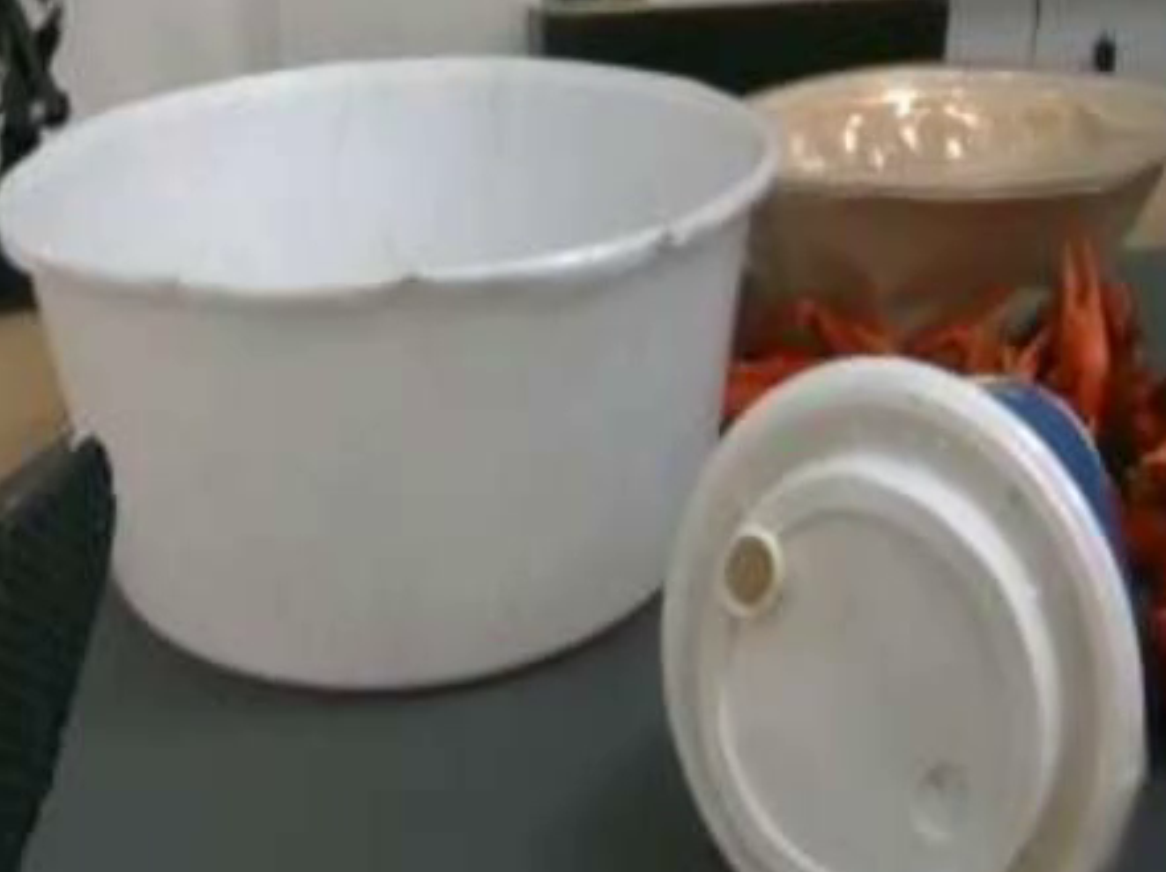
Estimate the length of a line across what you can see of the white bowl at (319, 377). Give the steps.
Actual size ≈ 17.5 cm
Opposite edges: (60, 388), (726, 360)
Size in the image = √((726 - 60)² + (388 - 360)²) = 667 px
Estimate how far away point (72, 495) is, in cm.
10.7
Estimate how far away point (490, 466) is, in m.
0.31
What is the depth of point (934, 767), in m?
0.22
